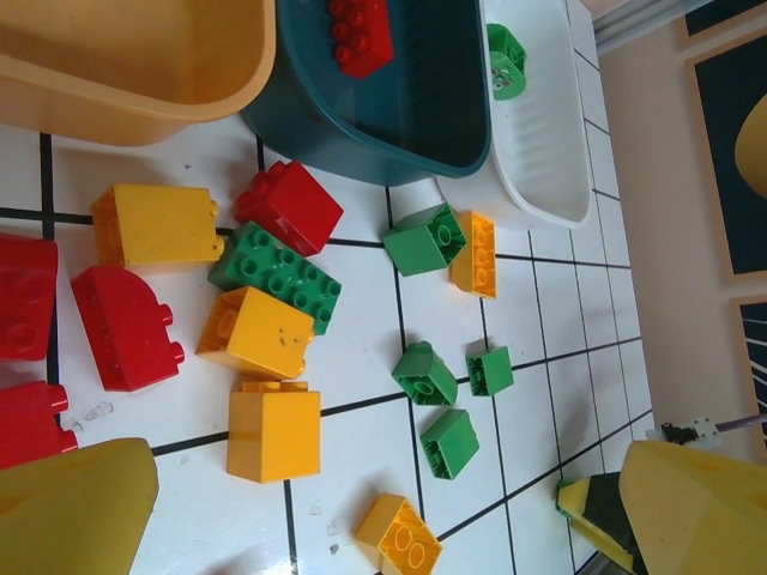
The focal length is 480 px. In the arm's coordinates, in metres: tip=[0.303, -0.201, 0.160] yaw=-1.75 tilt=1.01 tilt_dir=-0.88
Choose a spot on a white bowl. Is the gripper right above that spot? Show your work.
White bowl: at (531, 182)
Spot straight below the gripper: (127, 433)
Gap right in the picture ≈ 0.330 m
Gap up in the picture ≈ 0.225 m
Picture right, in the arm's axes = (cos(yaw), sin(yaw)) = (cos(-1.75), sin(-1.75)) = (-0.178, -0.984)
Picture up, in the arm's axes = (-sin(yaw), cos(yaw)) = (0.984, -0.178)
Move = gap right × picture right + gap up × picture up = 0.330 × (-0.178, -0.984) + 0.225 × (0.984, -0.178) = (0.163, -0.365) m
New position = tip + move = (0.303, -0.201) + (0.163, -0.365) = (0.466, -0.566) m
Distance to move = √(0.163² + (-0.365)²) = 0.400 m
Lined up (within 0.02 m)? 0.400 ≥ 0.02, so no
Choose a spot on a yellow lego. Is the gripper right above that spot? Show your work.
Yellow lego: at (392, 536)
Spot straight below the gripper: (127, 433)
Gap right in the picture ≈ 0.141 m
Gap up in the picture ≈ -0.059 m
Picture right, in the arm's axes = (cos(yaw), sin(yaw)) = (cos(-1.75), sin(-1.75)) = (-0.178, -0.984)
Picture up, in the arm's axes = (-sin(yaw), cos(yaw)) = (0.984, -0.178)
Move = gap right × picture right + gap up × picture up = 0.141 × (-0.178, -0.984) + (-0.059) × (0.984, -0.178) = (-0.083, -0.128) m
New position = tip + move = (0.303, -0.201) + (-0.083, -0.128) = (0.220, -0.329) m
Distance to move = √((-0.083)² + (-0.128)²) = 0.153 m
Lined up (within 0.02 m)? 0.153 ≥ 0.02, so no
